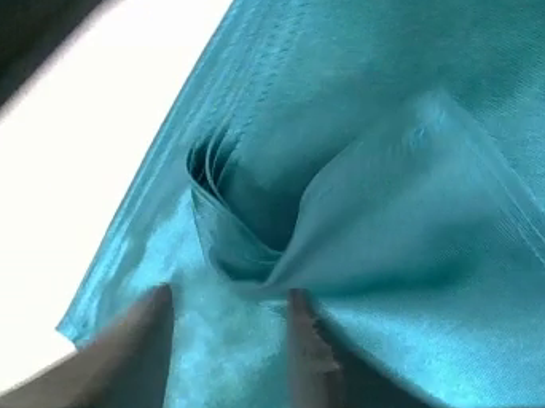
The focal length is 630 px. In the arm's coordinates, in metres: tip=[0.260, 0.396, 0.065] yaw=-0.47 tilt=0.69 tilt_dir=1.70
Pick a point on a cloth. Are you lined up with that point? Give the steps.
Cloth: pixel (469, 112)
Spot straight below the gripper: (293, 249)
Gap right in the picture ~ 0.044 m
Gap up in the picture ~ 0.043 m
Picture right, in the arm's axes = (cos(yaw), sin(yaw)) = (cos(-0.47), sin(-0.47)) = (0.892, -0.453)
Picture up, in the arm's axes = (-sin(yaw), cos(yaw)) = (0.453, 0.892)
Move = gap right * picture right + gap up * picture up = 0.044 * (0.892, -0.453) + 0.043 * (0.453, 0.892) = (0.059, 0.018) m
Target = tip + move = (0.260, 0.396) + (0.059, 0.018) = (0.319, 0.414) m
Distance to move = sqrt(0.059**2 + 0.018**2) = 0.062 m
Lined up (within 0.02 m)? 0.062 >= 0.02, so no
